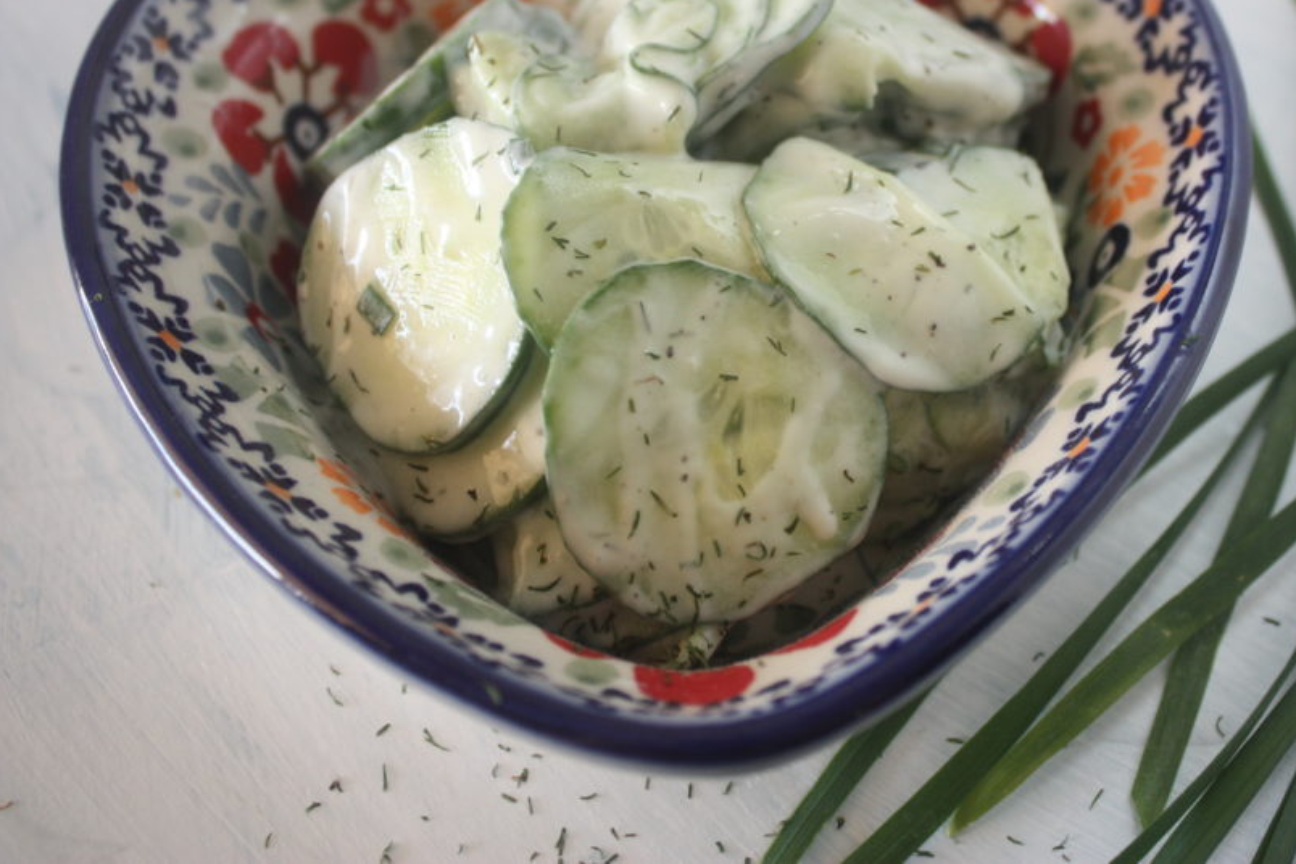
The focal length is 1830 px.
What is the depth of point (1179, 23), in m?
0.263
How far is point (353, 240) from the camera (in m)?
0.242
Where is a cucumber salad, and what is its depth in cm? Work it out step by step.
Location: (689, 287)
Endpoints: (358, 426), (1045, 89)
Size in pixels = √((1045 - 358)² + (426 - 89)²) = 765 px
Real size ≈ 9.6 cm
Distance = focal length · real size / size in pixels = 1830 · 9.6 / 765 = 23.0 cm
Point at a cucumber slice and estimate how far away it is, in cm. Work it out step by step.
Location: (706, 442)
Endpoints: (624, 270), (779, 594)
Size in pixels = √((779 - 624)² + (594 - 270)²) = 359 px
Real size ≈ 4.3 cm
Distance = focal length · real size / size in pixels = 1830 · 4.3 / 359 = 21.9 cm
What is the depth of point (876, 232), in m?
0.229
